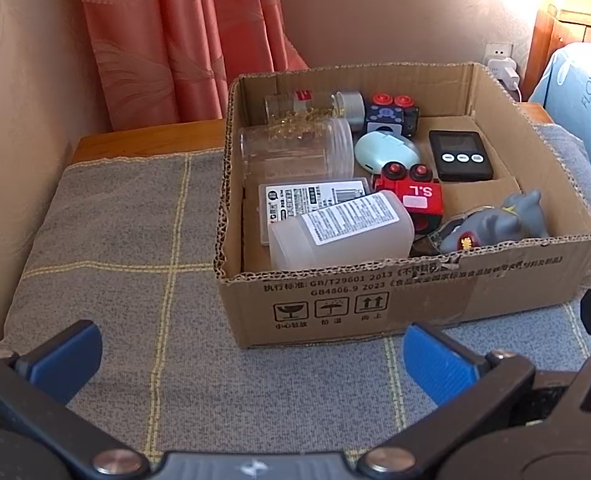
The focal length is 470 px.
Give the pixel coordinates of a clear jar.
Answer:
(297,149)

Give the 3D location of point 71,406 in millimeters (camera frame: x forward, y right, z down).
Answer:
(274, -149, 115)

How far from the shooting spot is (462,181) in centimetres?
39.1

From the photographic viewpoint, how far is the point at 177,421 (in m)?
0.274

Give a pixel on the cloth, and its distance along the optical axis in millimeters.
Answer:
(134, 245), 370 millimeters

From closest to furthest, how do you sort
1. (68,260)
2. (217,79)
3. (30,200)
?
(68,260) → (30,200) → (217,79)

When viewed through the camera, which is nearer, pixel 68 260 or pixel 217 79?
pixel 68 260

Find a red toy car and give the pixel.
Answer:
(412, 192)

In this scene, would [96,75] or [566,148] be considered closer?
[566,148]

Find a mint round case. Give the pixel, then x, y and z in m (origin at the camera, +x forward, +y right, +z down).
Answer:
(387, 152), at (0.389, 0.079, -0.074)

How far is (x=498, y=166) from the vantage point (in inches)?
15.94

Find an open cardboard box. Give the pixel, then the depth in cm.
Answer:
(409, 295), 27.6 cm

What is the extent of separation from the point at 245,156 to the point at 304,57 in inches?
31.43

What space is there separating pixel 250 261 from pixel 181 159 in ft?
0.531

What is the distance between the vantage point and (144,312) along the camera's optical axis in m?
0.328

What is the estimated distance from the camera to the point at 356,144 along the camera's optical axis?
1.353 ft

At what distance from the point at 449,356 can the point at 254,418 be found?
0.192m

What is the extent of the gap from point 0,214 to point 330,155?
0.290 m

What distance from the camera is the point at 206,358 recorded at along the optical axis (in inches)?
12.02

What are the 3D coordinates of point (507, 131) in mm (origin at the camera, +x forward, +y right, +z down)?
(391, 198, -97)

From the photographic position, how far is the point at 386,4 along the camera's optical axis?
103.4 centimetres

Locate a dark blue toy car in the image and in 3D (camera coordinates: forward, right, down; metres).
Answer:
[390, 111], at (0.423, 0.091, -0.120)

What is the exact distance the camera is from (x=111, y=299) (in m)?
0.330
